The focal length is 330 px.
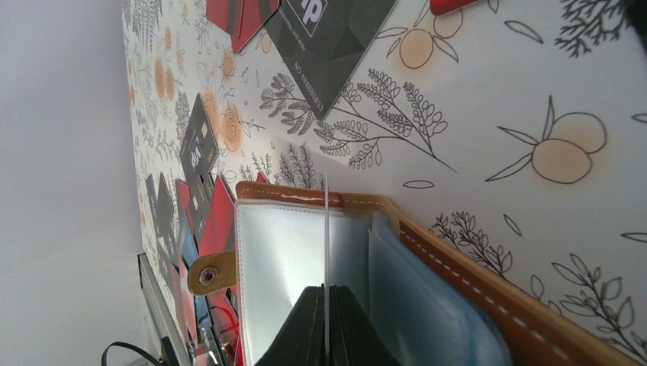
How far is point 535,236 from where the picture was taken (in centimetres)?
7.4

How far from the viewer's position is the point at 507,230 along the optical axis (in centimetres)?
7.9

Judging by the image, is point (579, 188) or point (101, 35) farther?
point (101, 35)

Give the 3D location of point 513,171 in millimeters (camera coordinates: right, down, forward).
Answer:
(44, -3, 76)

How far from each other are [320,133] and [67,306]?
0.703m

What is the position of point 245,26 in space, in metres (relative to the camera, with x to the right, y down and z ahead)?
(-0.041, -0.083, 0.169)

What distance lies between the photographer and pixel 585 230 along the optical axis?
0.217 feet

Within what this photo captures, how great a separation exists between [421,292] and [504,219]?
0.108 feet

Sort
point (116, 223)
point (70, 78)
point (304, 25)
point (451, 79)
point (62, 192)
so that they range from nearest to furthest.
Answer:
point (451, 79) < point (304, 25) < point (70, 78) < point (62, 192) < point (116, 223)

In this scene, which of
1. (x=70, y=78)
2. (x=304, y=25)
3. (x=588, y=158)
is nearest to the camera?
(x=588, y=158)

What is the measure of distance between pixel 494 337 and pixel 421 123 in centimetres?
6.0

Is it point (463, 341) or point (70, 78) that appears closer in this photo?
point (463, 341)

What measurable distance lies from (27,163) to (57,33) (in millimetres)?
194

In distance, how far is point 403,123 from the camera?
3.89 inches

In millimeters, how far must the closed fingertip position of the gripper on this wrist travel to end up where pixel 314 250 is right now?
40

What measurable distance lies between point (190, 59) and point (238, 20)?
9.2 cm

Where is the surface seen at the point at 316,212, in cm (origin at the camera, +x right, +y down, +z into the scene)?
(-0.3, 1.0, 13.0)

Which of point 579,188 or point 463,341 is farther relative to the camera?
point 463,341

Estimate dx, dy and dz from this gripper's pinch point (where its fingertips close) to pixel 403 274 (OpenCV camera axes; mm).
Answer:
(22, -6, 6)

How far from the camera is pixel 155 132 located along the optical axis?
380 mm

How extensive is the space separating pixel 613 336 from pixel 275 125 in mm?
138

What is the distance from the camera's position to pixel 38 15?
43.1 cm

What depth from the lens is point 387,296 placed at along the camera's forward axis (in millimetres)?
110

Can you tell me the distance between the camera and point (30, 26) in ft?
1.412

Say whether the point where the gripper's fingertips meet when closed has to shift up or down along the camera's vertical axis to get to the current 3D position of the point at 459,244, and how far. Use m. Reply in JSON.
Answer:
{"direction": "up", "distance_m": 0.018}

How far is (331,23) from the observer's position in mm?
118

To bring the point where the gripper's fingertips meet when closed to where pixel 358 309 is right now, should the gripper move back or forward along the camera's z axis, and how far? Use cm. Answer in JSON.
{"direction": "back", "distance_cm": 2.0}
